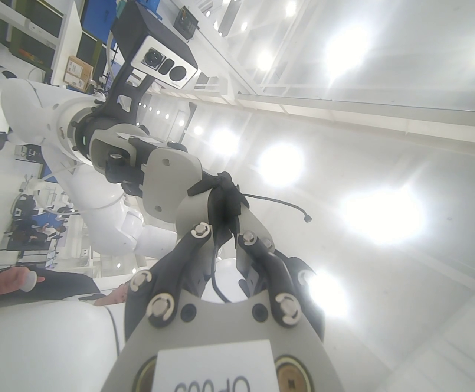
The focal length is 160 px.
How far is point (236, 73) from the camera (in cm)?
533.8
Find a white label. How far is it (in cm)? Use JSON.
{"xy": [245, 366], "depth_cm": 4.5}
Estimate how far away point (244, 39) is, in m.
5.10
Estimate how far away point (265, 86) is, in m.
5.04
